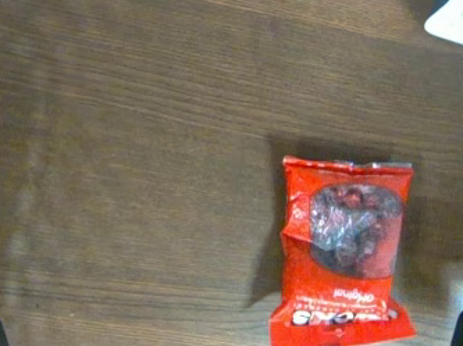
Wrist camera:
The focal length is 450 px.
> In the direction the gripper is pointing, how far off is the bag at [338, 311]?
21.0 cm
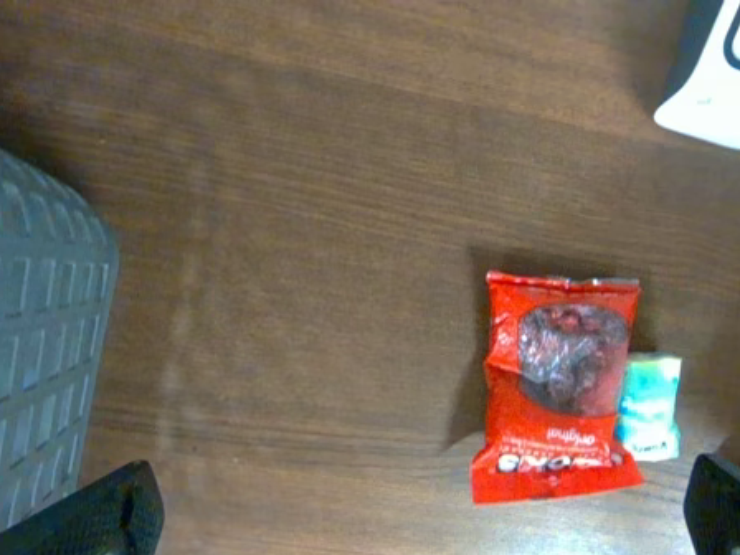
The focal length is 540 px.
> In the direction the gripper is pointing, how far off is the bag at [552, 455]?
21.0 cm
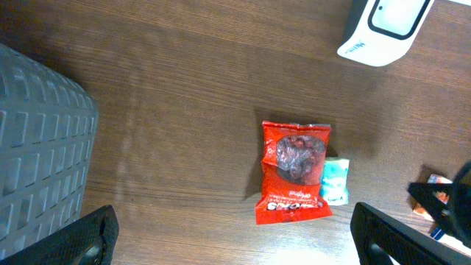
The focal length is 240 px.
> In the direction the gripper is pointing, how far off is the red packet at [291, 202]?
21.0 cm
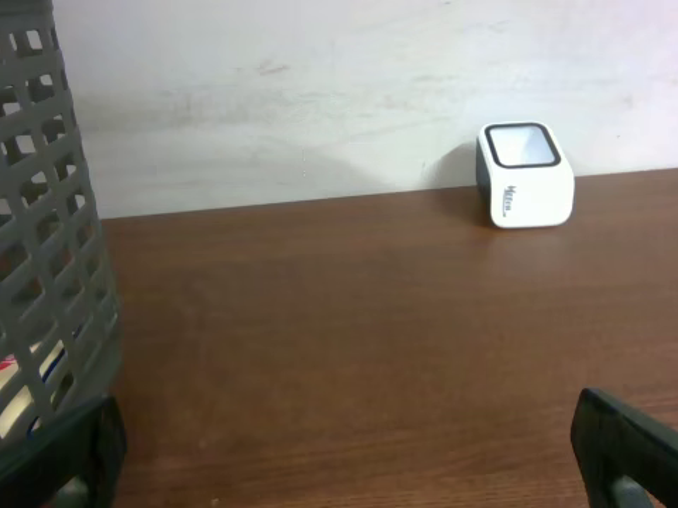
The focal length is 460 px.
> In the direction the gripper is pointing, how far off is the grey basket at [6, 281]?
11.5 cm
